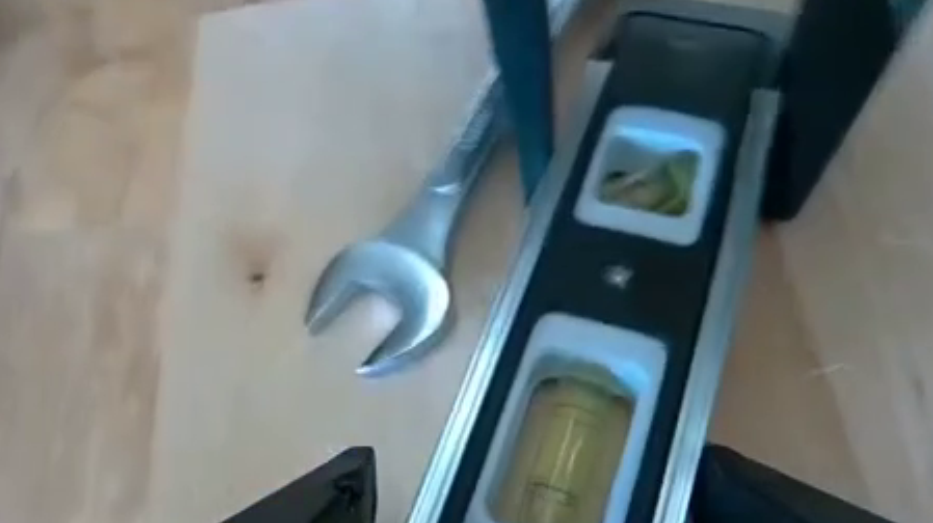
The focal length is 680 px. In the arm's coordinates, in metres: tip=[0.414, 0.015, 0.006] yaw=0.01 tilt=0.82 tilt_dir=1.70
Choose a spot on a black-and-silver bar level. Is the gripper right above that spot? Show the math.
Black-and-silver bar level: pixel (572, 426)
Spot straight below the gripper: (545, 481)
Gap right in the image ~ 0.005 m
Gap up in the image ~ 0.010 m
Image right, in the arm's axes = (cos(yaw), sin(yaw)) = (cos(0.01), sin(0.01)) = (1.000, 0.010)
Image up, in the arm's axes = (-sin(yaw), cos(yaw)) = (-0.010, 1.000)
Move = gap right * image right + gap up * image up = 0.005 * (1.000, 0.010) + 0.010 * (-0.010, 1.000) = (0.005, 0.010) m
Goal = tip + move = (0.414, 0.015) + (0.005, 0.010) = (0.419, 0.025) m
Length of the move = sqrt(0.005**2 + 0.010**2) = 0.011 m
Lined up (within 0.02 m)? 0.011 < 0.02, so yes
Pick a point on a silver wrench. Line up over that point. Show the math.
Silver wrench: pixel (406, 274)
Spot straight below the gripper: (545, 481)
Gap right in the image ~ -0.028 m
Gap up in the image ~ 0.047 m
Image right, in the arm's axes = (cos(yaw), sin(yaw)) = (cos(0.01), sin(0.01)) = (1.000, 0.010)
Image up, in the arm's axes = (-sin(yaw), cos(yaw)) = (-0.010, 1.000)
Move = gap right * image right + gap up * image up = -0.028 * (1.000, 0.010) + 0.047 * (-0.010, 1.000) = (-0.028, 0.047) m
Goal = tip + move = (0.414, 0.015) + (-0.028, 0.047) = (0.386, 0.062) m
Length of the move = sqrt((-0.028)**2 + 0.047**2) = 0.055 m
Lined up before moving (within 0.02 m)? 0.055 >= 0.02, so no
